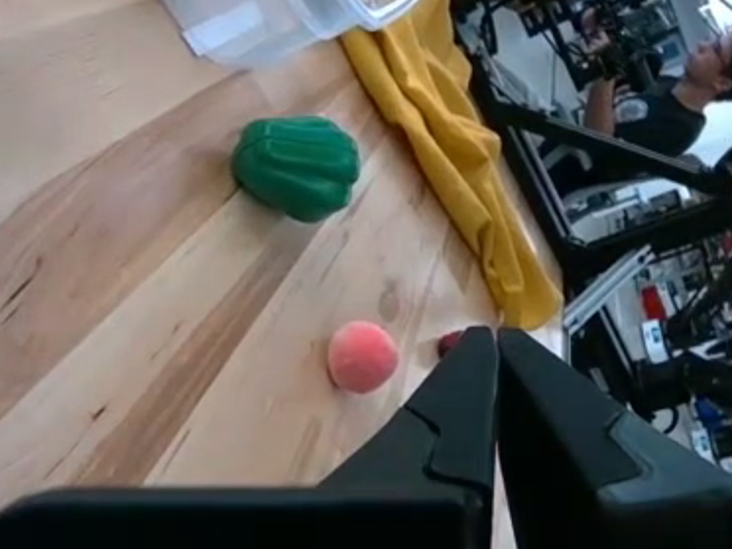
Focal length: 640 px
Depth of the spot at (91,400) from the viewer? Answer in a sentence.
I'd estimate 20.5 centimetres.
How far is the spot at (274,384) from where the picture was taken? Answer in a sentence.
The spot at (274,384) sits about 27.7 centimetres away.
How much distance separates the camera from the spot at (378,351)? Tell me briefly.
30.7 centimetres from the camera.
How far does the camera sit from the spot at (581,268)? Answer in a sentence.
It's roughly 80.6 centimetres from the lens.
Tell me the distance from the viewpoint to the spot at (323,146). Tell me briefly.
29.8 centimetres, roughly.
